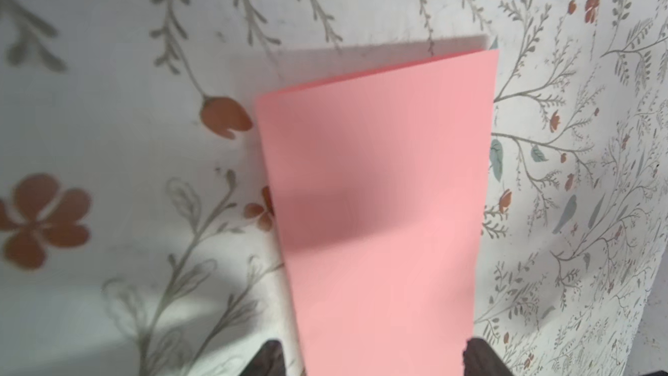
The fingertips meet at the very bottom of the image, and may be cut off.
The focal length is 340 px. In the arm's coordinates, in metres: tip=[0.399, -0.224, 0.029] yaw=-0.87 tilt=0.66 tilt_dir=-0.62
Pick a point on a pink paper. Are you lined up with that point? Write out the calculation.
Pink paper: pixel (378, 141)
Where the gripper would land if it went straight down: (326, 305)
Error right in the image ≈ 0.021 m
Error up in the image ≈ 0.051 m
Image right, in the arm's axes = (cos(yaw), sin(yaw)) = (cos(-0.87), sin(-0.87)) = (0.645, -0.764)
Image up, in the arm's axes = (-sin(yaw), cos(yaw)) = (0.764, 0.645)
Move = error right · image right + error up · image up = 0.021 · (0.645, -0.764) + 0.051 · (0.764, 0.645) = (0.053, 0.017) m
New position = tip + move = (0.399, -0.224) + (0.053, 0.017) = (0.452, -0.207) m
Distance to move = √(0.053² + 0.017²) = 0.056 m
Lined up (within 0.02 m)? 0.056 ≥ 0.02, so no
